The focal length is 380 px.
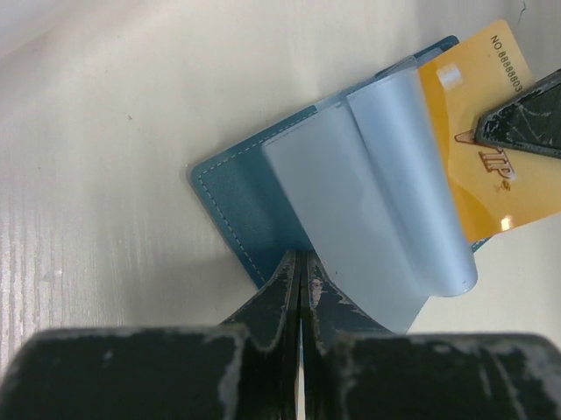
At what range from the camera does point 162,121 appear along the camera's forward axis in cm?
13.9

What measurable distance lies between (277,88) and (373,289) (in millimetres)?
95

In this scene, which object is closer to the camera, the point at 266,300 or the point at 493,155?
the point at 266,300

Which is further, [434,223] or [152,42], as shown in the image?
[434,223]

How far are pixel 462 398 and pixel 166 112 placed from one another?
0.440ft

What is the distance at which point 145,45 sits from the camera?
0.453 ft

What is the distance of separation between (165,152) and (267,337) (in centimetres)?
9.1

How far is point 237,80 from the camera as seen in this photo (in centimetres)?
15.1

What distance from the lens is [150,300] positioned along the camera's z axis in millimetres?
135

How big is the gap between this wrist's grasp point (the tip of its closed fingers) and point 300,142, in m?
0.046

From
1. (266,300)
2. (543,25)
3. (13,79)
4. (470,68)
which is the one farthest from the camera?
(543,25)

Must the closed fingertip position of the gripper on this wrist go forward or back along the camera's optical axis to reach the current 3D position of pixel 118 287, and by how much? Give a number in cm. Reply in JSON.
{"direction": "back", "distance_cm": 1.8}

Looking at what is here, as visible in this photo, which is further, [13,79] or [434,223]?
[434,223]

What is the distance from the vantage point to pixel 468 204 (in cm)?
16.4

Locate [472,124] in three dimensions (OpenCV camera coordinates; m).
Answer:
(0.082, -0.037, 0.156)

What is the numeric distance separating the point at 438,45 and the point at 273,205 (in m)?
0.128

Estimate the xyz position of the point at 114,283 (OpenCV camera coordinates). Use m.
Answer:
(-0.056, 0.025, 0.131)

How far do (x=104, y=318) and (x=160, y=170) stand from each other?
0.176 ft

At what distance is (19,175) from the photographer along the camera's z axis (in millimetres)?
122

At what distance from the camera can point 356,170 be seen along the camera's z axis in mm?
160

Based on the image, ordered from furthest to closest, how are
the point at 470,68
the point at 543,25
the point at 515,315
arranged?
the point at 543,25, the point at 515,315, the point at 470,68

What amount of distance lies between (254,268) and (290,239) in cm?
1.8

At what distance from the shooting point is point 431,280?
6.74 inches

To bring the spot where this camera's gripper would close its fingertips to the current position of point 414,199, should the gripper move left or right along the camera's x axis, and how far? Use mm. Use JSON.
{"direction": "right", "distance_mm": 49}

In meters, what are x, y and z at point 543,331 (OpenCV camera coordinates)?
(0.161, 0.074, 0.219)

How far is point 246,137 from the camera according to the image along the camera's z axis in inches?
5.96

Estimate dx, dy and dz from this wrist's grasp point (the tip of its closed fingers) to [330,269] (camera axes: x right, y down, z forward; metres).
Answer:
(0.012, 0.006, 0.006)
